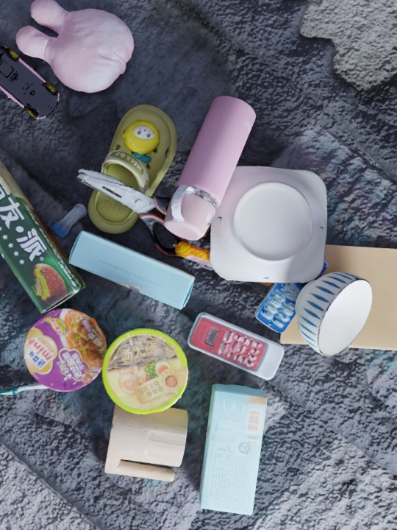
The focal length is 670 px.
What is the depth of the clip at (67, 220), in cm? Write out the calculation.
Opposite edges: (55, 234), (84, 205)
True span across the line of sight ≈ 5.9 cm
Span in the image = √((84 − 55)² + (234 − 205)²) = 41 px
Depth = focal length × true span / span in the image = 670 × 5.9 / 41 = 96.4 cm
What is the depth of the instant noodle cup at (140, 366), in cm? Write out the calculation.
Opposite edges: (101, 371), (188, 371)
True span across the line of sight ≈ 11.9 cm
Span in the image = 188 − 101 = 87 px
Depth = focal length × true span / span in the image = 670 × 11.9 / 87 = 91.6 cm
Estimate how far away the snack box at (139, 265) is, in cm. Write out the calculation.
Opposite edges: (72, 245), (190, 294)
True span across the line of sight ≈ 18.0 cm
Span in the image = √((190 − 72)² + (294 − 245)²) = 128 px
Depth = focal length × true span / span in the image = 670 × 18.0 / 128 = 94.2 cm
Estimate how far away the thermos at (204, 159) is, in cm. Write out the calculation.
Opposite edges: (238, 98), (181, 237)
True span across the line of sight ≈ 20.3 cm
Span in the image = √((238 − 181)² + (237 − 98)²) = 150 px
Depth = focal length × true span / span in the image = 670 × 20.3 / 150 = 90.7 cm
